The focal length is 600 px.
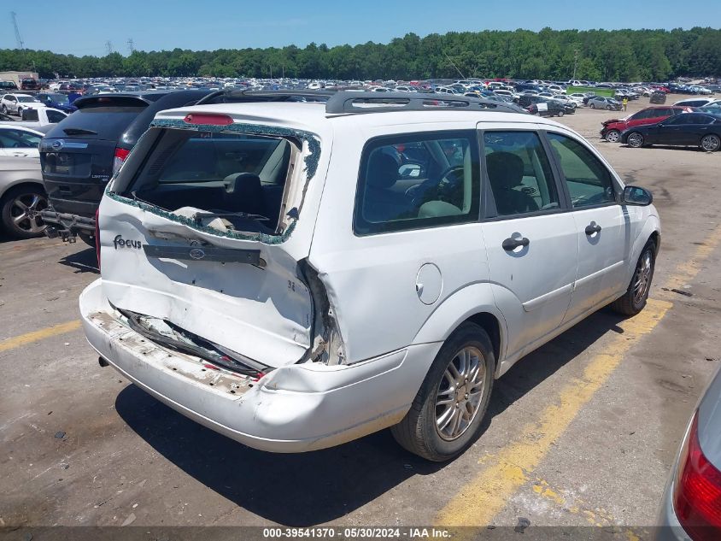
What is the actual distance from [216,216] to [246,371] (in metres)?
0.75

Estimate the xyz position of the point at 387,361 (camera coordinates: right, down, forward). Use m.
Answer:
(0.12, 0.41, 2.69)

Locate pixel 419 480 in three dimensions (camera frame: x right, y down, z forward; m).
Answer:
(0.32, 1.12, 3.19)

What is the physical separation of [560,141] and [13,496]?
3.97m

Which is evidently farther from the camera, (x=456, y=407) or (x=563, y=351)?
(x=563, y=351)

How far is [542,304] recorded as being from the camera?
3753mm

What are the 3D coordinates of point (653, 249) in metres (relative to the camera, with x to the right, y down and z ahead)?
(2.72, -0.20, 5.57)

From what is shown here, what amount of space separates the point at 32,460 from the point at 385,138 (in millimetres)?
2618

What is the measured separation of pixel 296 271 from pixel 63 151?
16.6 ft

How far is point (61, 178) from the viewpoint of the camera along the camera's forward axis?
6.49 metres

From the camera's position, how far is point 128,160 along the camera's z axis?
350 cm

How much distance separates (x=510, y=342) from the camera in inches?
141

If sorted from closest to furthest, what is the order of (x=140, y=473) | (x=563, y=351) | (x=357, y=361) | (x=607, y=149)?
(x=357, y=361), (x=140, y=473), (x=563, y=351), (x=607, y=149)

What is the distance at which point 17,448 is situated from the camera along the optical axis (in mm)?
3451

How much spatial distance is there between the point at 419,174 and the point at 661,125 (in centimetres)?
2311

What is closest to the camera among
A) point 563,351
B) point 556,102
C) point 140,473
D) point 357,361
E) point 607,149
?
point 357,361

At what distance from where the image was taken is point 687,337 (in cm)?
520

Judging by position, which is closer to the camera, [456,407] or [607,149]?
[456,407]

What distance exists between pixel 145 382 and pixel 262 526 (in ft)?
2.97

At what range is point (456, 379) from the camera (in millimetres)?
3222

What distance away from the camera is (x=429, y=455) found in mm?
3177

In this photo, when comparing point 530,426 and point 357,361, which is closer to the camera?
point 357,361

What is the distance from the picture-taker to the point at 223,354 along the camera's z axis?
296 centimetres
